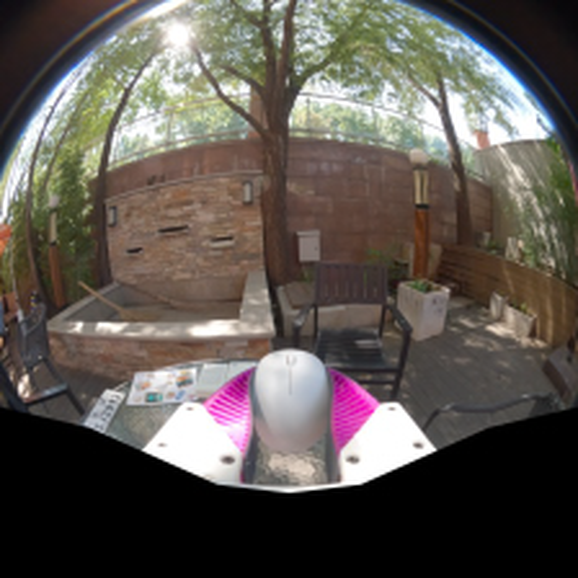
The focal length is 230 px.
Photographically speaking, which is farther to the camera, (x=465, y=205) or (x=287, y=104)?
(x=465, y=205)

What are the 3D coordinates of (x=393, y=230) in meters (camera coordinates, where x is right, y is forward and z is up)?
(1.779, 3.487, 0.980)

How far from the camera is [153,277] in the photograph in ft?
9.751

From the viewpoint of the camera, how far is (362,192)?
3.258 metres

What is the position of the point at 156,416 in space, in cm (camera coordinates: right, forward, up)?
(-31.8, 39.9, -30.6)

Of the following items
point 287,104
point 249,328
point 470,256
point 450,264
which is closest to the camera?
point 249,328

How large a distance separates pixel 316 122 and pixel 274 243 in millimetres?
2155

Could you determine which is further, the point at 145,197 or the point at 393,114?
the point at 393,114

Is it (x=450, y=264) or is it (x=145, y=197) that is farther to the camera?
(x=450, y=264)

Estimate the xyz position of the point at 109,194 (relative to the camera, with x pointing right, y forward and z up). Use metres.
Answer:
(-3.140, 2.689, 1.633)

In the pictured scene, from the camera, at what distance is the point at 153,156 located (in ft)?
8.758

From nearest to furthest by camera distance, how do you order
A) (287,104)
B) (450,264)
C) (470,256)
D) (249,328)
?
(249,328) < (287,104) < (470,256) < (450,264)

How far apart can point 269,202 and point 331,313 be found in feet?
5.366

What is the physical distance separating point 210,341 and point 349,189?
9.929ft

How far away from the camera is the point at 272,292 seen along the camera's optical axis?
10.251ft

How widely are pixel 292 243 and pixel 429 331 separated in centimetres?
225.6

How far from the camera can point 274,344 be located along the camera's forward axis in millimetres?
2249

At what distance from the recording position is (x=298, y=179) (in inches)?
121.87

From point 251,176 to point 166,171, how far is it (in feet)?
4.748

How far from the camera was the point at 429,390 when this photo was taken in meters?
1.302

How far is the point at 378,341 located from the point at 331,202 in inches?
101.11

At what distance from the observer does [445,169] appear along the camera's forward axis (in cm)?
330.1

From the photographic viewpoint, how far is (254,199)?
2.890 metres
